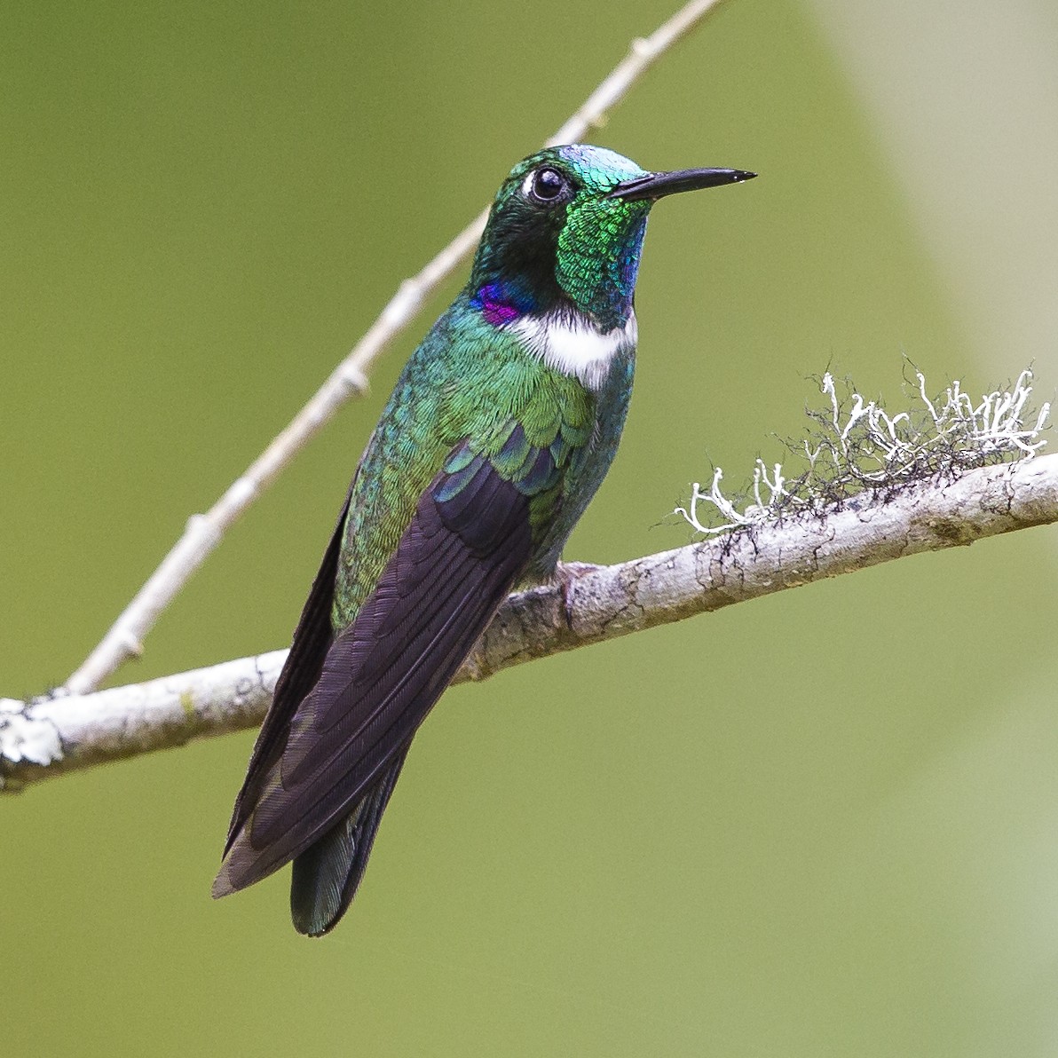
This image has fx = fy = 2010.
Question: I'm wondering whether the hummingbird near column 451, row 510 is less wide than 2 inches.
Answer: Yes.

Question: Measure longest side of the white lichen tuft.
Answer: 1.7 inches.

